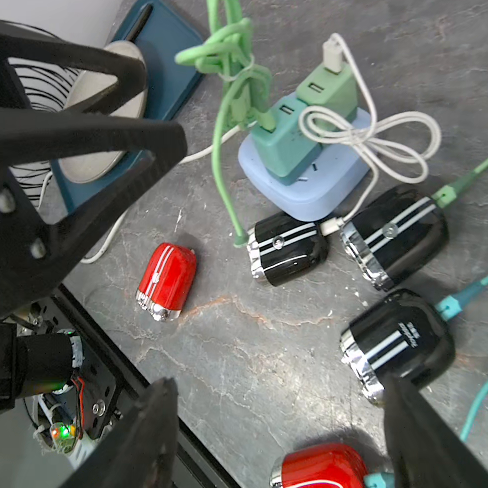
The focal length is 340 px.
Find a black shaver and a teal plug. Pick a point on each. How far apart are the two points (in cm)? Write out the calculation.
Black shaver: pixel (396, 346), depth: about 21.7 cm
Teal plug: pixel (379, 480), depth: about 21.8 cm
Difference across the image: about 8.3 cm
Depth difference = 21.8 - 21.7 = 0.1 cm
Total distance = sqrt(difference across the image^2 + depth difference^2) = sqrt(8.3^2 + 0.1^2) = 8.3 cm
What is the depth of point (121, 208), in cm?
13.4
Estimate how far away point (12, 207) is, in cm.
10.5
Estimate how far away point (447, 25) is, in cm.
27.9
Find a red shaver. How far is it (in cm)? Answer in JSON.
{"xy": [322, 475], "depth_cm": 22.5}
